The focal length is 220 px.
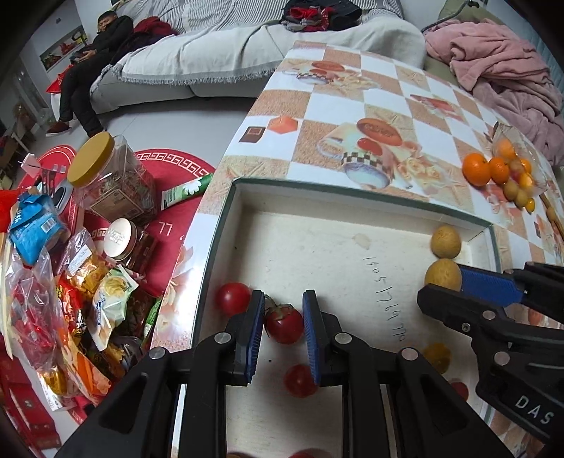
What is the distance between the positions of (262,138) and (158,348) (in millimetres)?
188

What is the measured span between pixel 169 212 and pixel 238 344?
0.38 metres

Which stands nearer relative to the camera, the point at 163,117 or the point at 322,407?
the point at 322,407

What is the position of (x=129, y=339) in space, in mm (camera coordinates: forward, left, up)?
(216, 208, -133)

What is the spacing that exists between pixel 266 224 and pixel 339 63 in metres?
0.32

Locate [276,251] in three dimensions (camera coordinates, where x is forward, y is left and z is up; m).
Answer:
(0.145, 0.005, -0.007)

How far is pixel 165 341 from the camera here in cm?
12.5

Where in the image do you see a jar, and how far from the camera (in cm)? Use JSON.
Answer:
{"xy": [109, 179], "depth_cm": 24.9}

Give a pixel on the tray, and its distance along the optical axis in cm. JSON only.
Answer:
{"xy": [225, 225], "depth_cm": 12.1}

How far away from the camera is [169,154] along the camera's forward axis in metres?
0.45

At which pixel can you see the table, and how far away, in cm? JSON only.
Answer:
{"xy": [416, 105], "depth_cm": 22.4}

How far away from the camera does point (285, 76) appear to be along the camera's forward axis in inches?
9.49

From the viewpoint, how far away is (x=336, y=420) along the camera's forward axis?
0.10 m

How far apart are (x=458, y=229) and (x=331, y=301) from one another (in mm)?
120

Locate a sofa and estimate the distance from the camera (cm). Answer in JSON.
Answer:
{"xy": [246, 59], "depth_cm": 61.1}

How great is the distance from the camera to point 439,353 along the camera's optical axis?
100mm

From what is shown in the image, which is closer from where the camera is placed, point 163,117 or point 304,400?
point 304,400

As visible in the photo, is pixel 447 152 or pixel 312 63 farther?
pixel 312 63

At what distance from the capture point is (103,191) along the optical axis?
0.25m

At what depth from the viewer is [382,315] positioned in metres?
0.13

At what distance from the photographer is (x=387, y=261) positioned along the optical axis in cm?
14.1
